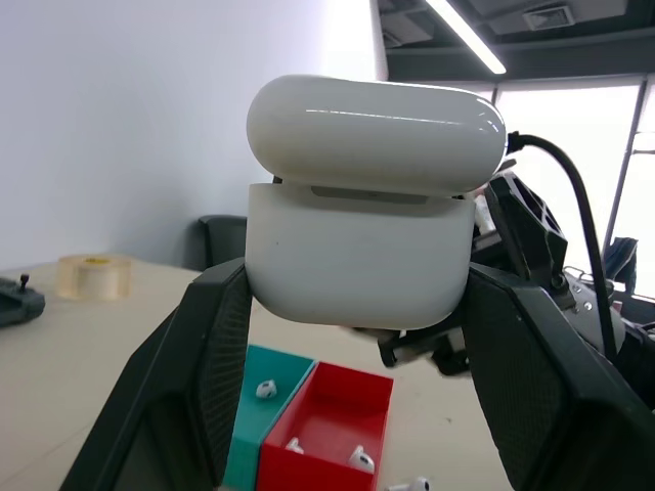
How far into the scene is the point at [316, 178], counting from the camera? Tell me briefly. The depth is 8.0 cm.
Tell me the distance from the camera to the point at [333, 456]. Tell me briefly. It's roughly 32.7 cm from the lens.
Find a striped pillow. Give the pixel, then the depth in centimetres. I can't find the striped pillow in this picture.
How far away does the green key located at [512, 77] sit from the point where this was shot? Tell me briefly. No green key in view, so I can't say.
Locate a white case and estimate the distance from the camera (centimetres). [358, 256], 8.5 cm
